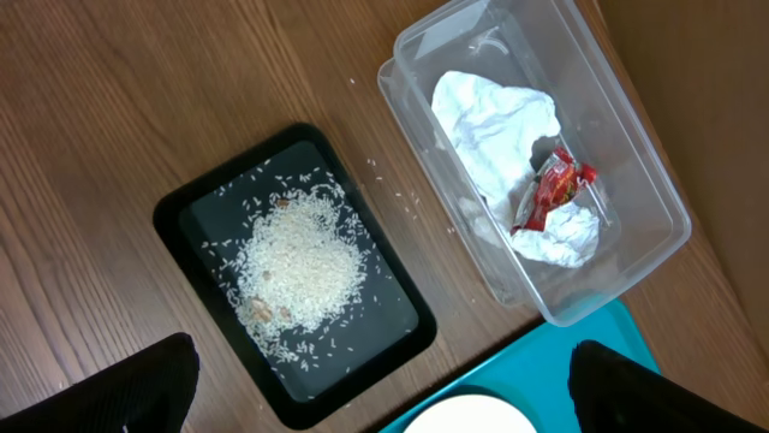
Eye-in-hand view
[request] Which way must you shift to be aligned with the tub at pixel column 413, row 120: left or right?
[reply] right
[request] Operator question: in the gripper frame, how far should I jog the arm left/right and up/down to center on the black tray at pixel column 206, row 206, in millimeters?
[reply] 190 mm to the left, 98 mm down
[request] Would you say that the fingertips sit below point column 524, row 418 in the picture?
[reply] no
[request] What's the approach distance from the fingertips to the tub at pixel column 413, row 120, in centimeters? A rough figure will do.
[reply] 37 cm
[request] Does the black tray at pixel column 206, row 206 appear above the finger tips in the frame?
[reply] yes
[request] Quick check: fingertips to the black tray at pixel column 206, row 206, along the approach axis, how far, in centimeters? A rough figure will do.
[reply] 30 cm
